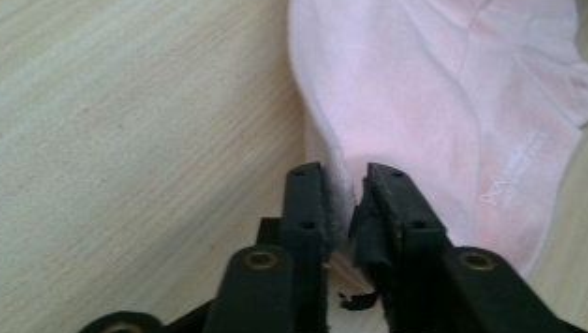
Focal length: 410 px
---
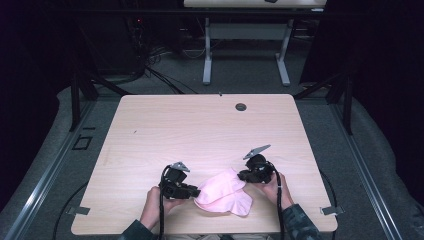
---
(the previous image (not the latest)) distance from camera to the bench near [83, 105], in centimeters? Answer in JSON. {"answer_cm": 11.8}
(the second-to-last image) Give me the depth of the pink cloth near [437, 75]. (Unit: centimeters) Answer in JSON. {"answer_cm": 14.4}
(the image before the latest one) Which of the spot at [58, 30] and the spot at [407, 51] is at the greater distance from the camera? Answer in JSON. {"answer": "spot at [407, 51]"}
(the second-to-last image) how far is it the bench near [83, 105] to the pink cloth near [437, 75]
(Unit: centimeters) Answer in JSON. {"answer_cm": 11.5}
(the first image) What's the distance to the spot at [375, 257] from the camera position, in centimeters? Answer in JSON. {"answer_cm": 8.0}
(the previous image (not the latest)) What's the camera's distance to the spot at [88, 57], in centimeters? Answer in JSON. {"answer_cm": 12.3}
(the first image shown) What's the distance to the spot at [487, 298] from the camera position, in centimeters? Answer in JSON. {"answer_cm": 6.0}
